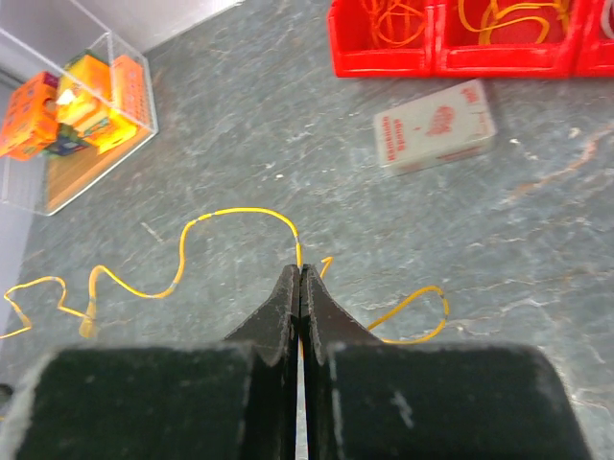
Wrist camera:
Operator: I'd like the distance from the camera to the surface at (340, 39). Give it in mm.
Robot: 426 mm.
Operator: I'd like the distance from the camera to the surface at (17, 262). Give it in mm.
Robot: 742 mm.
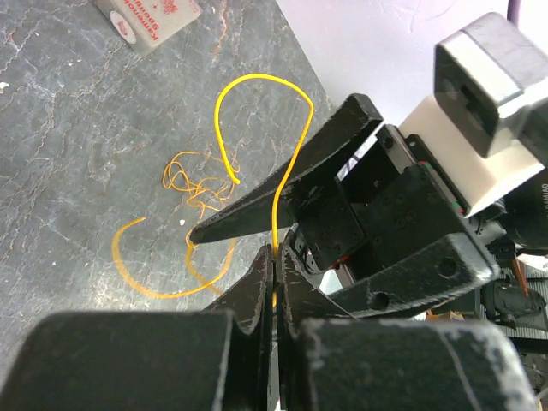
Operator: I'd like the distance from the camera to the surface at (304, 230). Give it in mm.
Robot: 230 mm.
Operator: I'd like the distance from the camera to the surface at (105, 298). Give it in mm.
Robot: 314 mm.
